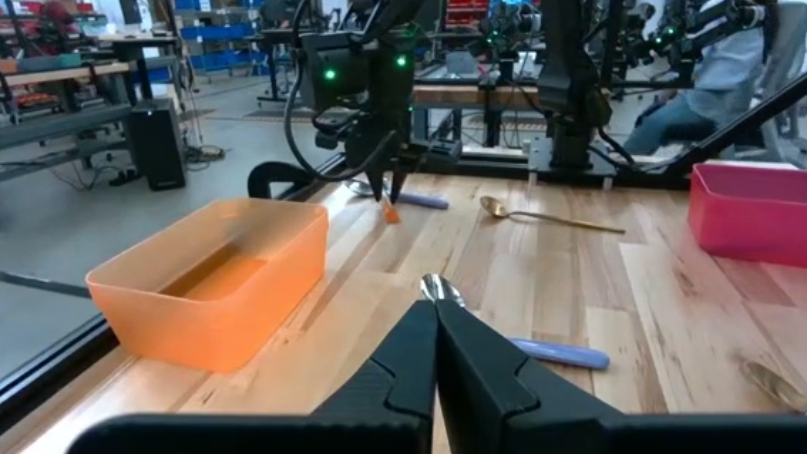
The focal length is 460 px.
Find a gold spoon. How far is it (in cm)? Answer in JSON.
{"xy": [493, 204], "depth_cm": 60.0}
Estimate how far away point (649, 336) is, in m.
0.366
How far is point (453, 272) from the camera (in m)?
0.468
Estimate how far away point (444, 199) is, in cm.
65.3
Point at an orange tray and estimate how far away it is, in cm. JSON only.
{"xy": [195, 268], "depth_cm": 45.2}
